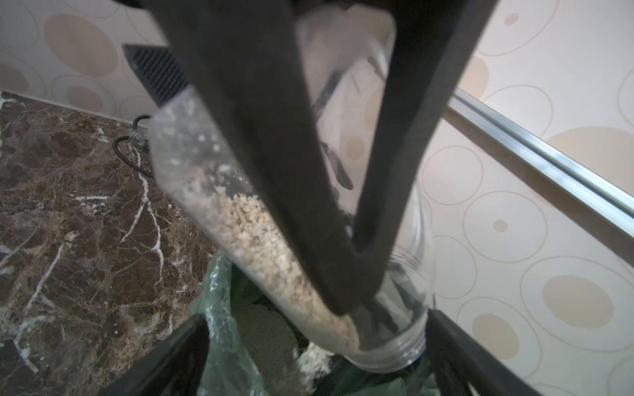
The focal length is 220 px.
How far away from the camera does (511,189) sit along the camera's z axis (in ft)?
1.129

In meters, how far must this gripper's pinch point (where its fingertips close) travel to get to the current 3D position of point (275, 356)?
0.291

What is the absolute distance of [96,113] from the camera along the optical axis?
53.0 cm

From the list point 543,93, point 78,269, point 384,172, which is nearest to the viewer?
point 384,172

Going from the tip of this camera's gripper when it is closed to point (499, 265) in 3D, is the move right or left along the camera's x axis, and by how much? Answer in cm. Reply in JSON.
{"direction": "right", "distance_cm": 28.8}

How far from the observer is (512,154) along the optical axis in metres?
0.347

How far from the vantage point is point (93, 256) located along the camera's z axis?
31.2 centimetres

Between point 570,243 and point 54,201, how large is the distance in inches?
28.79

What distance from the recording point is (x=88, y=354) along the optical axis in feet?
0.824

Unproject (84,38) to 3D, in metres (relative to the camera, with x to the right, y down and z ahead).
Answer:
(-0.463, -0.295, 0.443)

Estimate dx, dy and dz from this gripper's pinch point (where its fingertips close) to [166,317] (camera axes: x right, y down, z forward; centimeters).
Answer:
(-21.1, 10.8, 21.6)

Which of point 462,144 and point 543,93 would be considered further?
point 462,144

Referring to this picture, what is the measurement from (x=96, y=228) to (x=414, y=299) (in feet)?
1.469

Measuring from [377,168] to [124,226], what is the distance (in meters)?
0.452

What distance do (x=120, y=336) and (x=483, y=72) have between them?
659mm

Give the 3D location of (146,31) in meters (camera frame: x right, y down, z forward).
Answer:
(-0.358, -0.326, 0.468)

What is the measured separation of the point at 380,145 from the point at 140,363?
0.091 meters

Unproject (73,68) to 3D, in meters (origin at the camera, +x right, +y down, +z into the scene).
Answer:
(-0.510, -0.251, 0.465)

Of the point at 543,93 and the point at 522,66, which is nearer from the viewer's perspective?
the point at 543,93

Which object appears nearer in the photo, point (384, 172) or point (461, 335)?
point (384, 172)

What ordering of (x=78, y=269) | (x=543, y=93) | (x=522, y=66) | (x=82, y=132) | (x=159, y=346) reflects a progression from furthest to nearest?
(x=82, y=132)
(x=522, y=66)
(x=543, y=93)
(x=78, y=269)
(x=159, y=346)

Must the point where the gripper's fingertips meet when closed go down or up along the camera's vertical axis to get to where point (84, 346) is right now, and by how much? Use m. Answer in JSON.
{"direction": "down", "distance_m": 0.110}

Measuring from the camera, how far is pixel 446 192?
0.419 metres

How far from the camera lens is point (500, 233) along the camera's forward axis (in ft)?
1.152

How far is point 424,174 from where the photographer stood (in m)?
0.456

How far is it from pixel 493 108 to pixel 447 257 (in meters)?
0.251

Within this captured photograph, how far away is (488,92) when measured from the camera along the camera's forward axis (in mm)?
380
